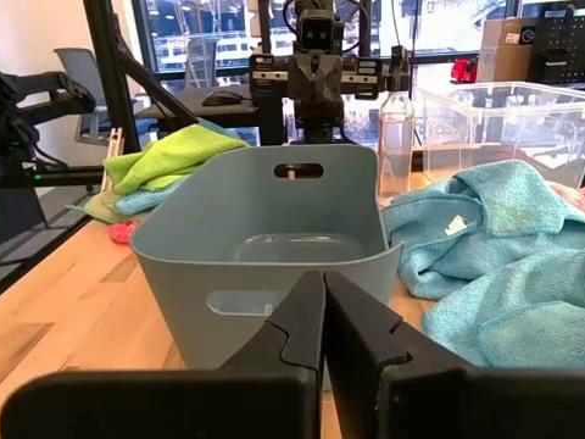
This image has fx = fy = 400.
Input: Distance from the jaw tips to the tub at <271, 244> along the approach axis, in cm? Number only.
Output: 35.7
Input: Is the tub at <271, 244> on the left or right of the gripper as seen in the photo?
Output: left
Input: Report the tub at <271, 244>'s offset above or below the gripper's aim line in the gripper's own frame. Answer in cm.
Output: down: 14.8
